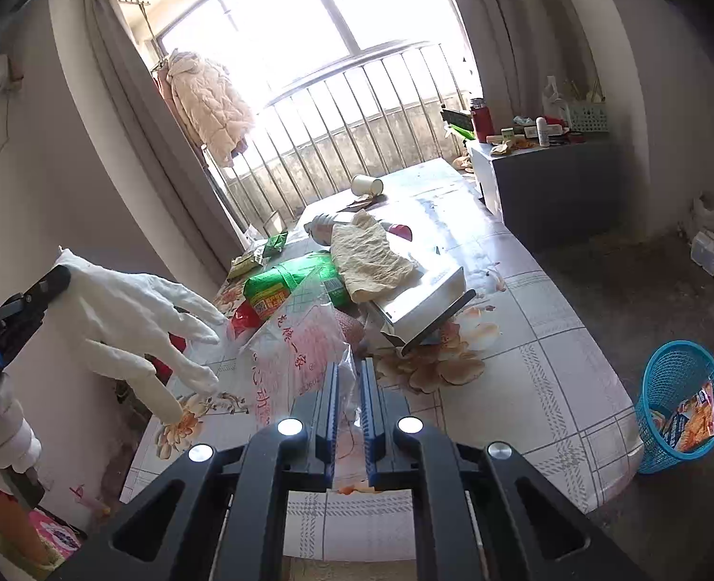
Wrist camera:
Comparing the spot at 252,322 and the spot at 137,240, the smaller distance from the camera belongs to the spot at 252,322.
The straight-line distance between the spot at 481,165 and the spot at 403,62 is 1392 mm.
From the camera, the spot at 403,62 is more distant than the spot at 272,370 by 1527 mm.
The spot at 137,240 lies at a distance from the spot at 252,322 of about 1131 mm.
